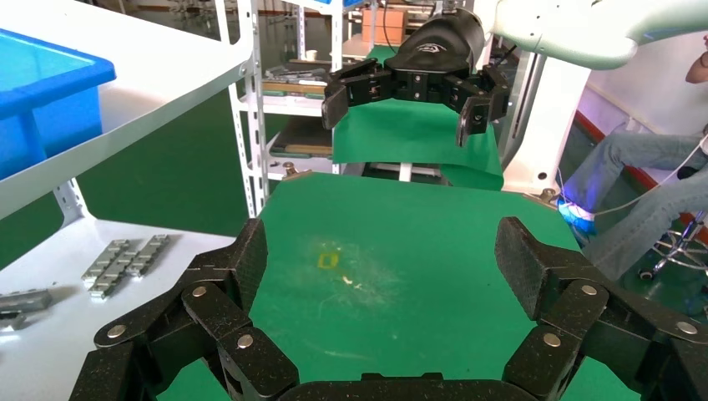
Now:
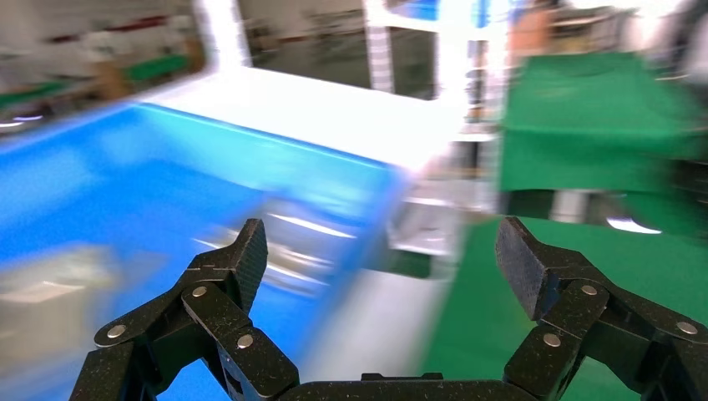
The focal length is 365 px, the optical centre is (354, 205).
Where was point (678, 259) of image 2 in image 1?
[454, 205]
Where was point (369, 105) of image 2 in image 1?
[150, 35]
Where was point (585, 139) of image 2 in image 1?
[413, 117]
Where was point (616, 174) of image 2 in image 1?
[438, 149]
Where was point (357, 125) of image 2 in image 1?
[130, 53]
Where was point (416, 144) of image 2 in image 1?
[191, 75]
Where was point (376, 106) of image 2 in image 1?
[159, 37]
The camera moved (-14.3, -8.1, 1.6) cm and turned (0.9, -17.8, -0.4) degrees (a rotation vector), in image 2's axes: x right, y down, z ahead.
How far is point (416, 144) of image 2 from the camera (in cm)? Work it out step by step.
Match in image 1: (191, 75)
Lens distortion: small
Corrected for the turn = (191, 75) rotated by (-0.9, 17.8, 0.4) degrees = (315, 91)
Shift in x = 315 − 416 = -101 px
Pixels from centre = 315 − 354 = -39 px
Depth = (focal length × move right − pixels from centre × move ahead) ÷ shift = (365 × (-14.3) − (-39) × 1.6) ÷ (-101) = (-5219.5 − (-62.4)) ÷ (-101) = -5157.1 ÷ (-101) = 51.1 cm
